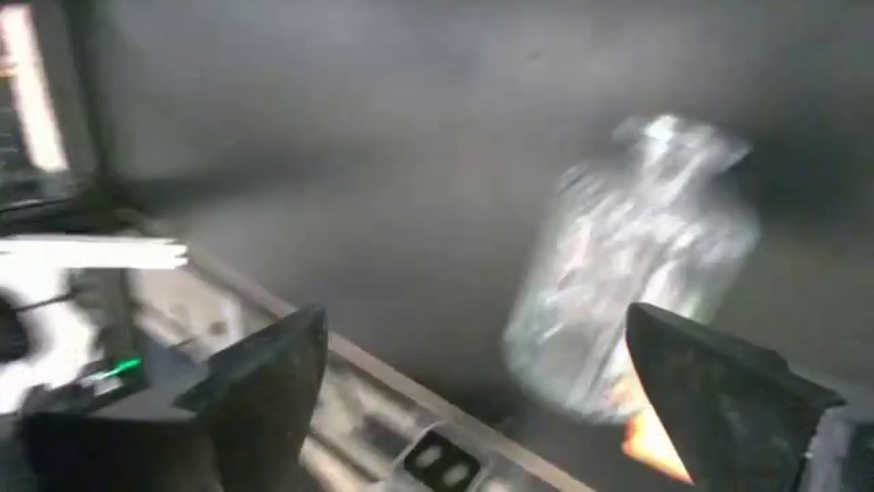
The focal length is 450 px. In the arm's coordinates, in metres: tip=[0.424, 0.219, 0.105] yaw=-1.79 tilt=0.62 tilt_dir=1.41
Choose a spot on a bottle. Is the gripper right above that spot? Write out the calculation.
Bottle: pixel (647, 237)
Where the gripper would land: (609, 219)
Error right in the image ≈ 0.016 m
Error up in the image ≈ -0.004 m
Image right, in the arm's axes = (cos(yaw), sin(yaw)) = (cos(-1.79), sin(-1.79)) = (-0.217, -0.976)
Image up, in the arm's axes = (-sin(yaw), cos(yaw)) = (0.976, -0.217)
Move = error right × image right + error up × image up = 0.016 × (-0.217, -0.976) + (-0.004) × (0.976, -0.217) = (-0.007, -0.015) m
New position = tip + move = (0.424, 0.219) + (-0.007, -0.015) = (0.417, 0.204) m
Length of the move = √((-0.007)² + (-0.015)²) = 0.017 m
Lined up (within 0.02 m)? 0.017 < 0.02, so yes
